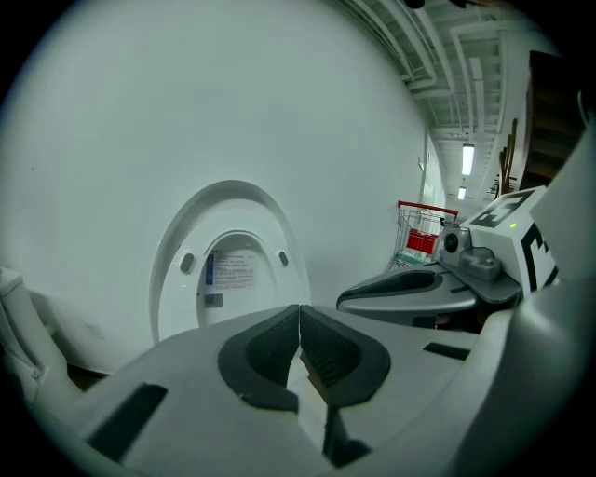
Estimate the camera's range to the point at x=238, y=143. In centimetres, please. roughly 35.2 centimetres
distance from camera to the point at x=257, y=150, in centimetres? roughly 38.5 centimetres
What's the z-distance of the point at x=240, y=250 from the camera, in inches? roughly 14.5 inches
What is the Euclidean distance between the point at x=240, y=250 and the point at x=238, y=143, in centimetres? roughly 31.1 centimetres
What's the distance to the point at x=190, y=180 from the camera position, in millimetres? roughly 309 millimetres
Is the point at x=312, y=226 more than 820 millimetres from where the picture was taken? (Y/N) N
